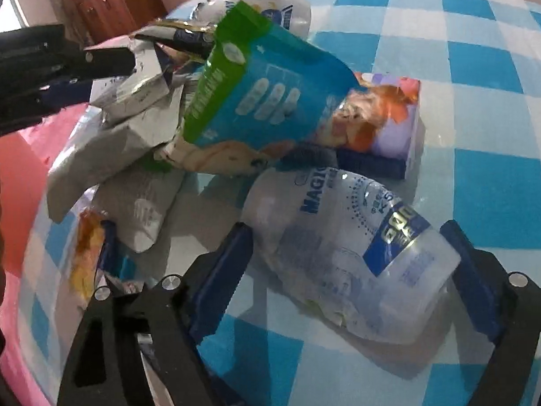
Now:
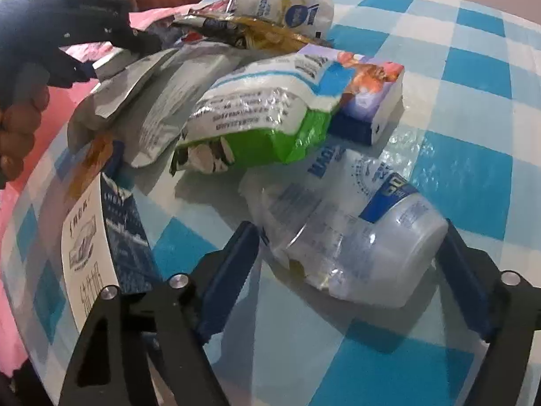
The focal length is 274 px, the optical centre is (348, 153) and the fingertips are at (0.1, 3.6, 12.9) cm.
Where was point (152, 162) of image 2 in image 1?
[153, 243]
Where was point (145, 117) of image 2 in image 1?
[131, 186]
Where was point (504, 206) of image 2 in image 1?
out of view
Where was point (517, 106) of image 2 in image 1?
[530, 101]
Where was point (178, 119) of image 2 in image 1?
[171, 184]
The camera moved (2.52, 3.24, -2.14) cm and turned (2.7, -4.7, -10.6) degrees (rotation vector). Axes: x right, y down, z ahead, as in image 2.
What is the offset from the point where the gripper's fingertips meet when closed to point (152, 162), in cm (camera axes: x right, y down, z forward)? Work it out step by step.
Same point in image 1: (153, 243)
Lens distortion: too large to triangulate
Depth by eye ≈ 15.8 cm
Right of the camera ≈ -14.0 cm
Down from the camera ≈ 0.6 cm
Offset = (right, down, depth) - fingertips = (-14.0, 0.6, 15.8) - (0.1, 3.6, 12.9) = (-14.1, -3.0, 2.9) cm
Between the fingers? no
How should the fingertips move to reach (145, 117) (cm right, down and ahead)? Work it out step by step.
Same point in image 1: (131, 186)
Lens distortion: too large to triangulate
Depth by eye ≈ 16.6 cm
Right of the camera ≈ -15.7 cm
Down from the camera ≈ -2.8 cm
Offset = (right, down, depth) - fingertips = (-15.7, -2.8, 16.6) - (0.1, 3.6, 12.9) = (-15.8, -6.4, 3.7) cm
Between the fingers? no
